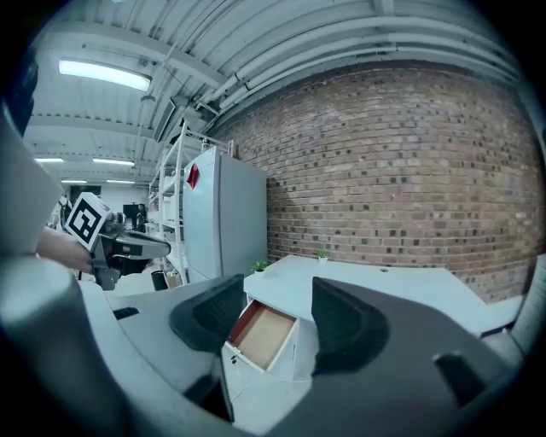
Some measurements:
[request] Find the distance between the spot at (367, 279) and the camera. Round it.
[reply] 0.58m
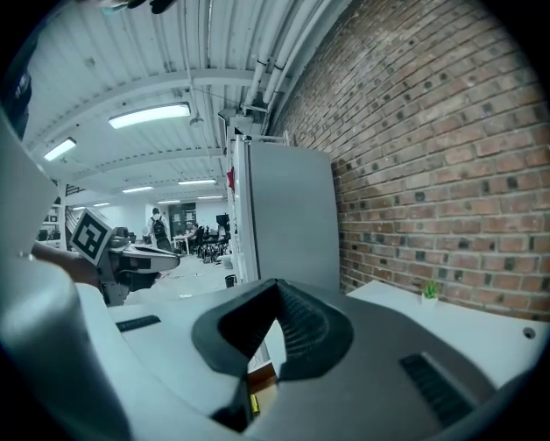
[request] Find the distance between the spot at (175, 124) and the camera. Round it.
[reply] 1.71m
